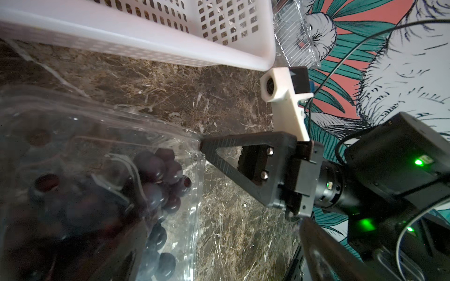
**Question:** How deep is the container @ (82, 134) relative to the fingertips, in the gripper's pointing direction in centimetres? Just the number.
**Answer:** 6.2

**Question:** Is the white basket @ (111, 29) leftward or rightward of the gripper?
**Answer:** left

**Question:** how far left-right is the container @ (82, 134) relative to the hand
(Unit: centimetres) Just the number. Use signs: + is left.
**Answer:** 12.2

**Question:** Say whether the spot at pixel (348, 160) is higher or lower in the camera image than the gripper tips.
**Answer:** higher

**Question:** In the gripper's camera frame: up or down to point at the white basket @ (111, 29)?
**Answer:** up

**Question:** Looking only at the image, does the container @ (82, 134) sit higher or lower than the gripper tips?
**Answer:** higher

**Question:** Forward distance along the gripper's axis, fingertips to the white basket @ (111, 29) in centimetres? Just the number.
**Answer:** 1.8

